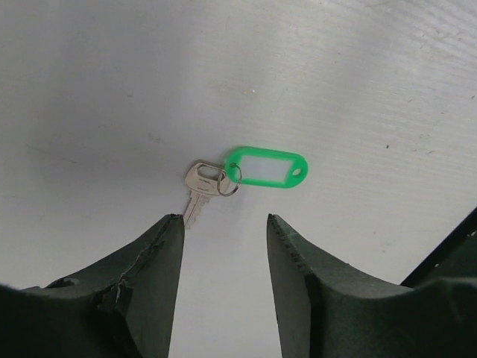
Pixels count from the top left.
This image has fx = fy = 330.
[request] In the camera view, does sliding the silver key at pixel (203, 184) away from the green plastic tag at pixel (275, 168) mean moving it left or right?
a: left b: right
[reply] a: left
[request] Which side of the green plastic tag at pixel (275, 168) is the silver key at pixel (203, 184) on, left or right?
a: left b: right
[reply] a: left
